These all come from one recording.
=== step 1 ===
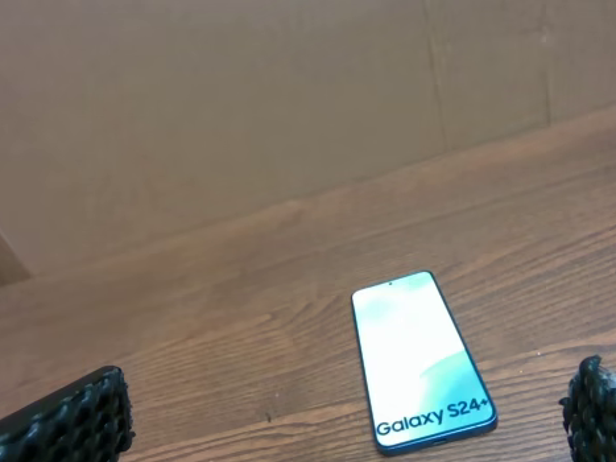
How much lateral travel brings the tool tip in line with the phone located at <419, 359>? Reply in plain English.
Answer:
That's 5.9 cm to the right.
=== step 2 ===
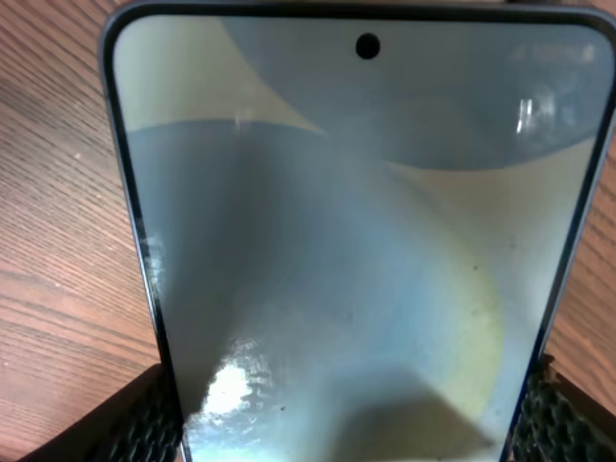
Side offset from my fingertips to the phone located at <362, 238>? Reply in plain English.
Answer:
Probably 0.5 cm to the right.
